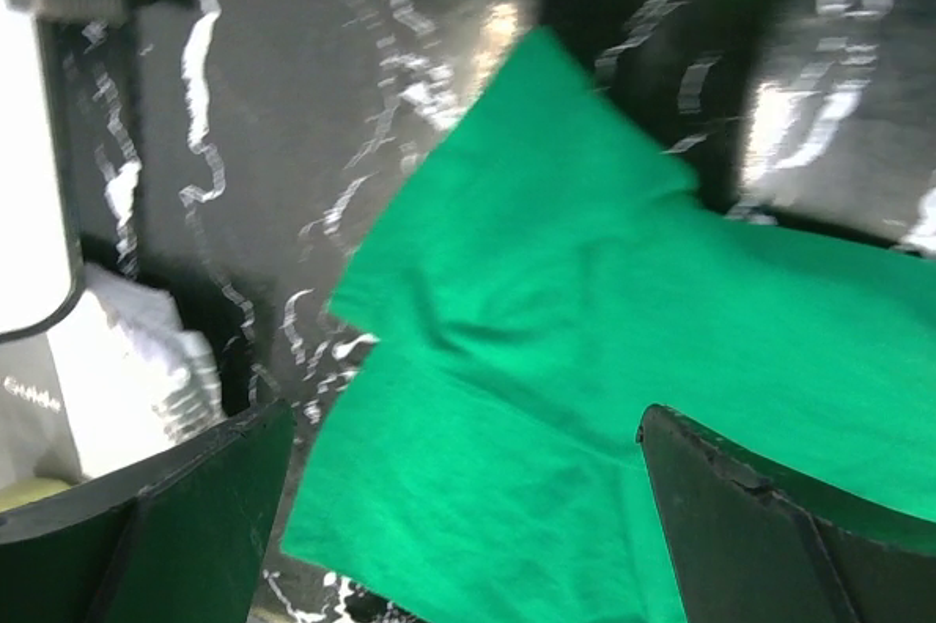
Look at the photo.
Give a pixel on a green cloth, and its distance along the optical axis in m.

x=600, y=343, 0.222 metres

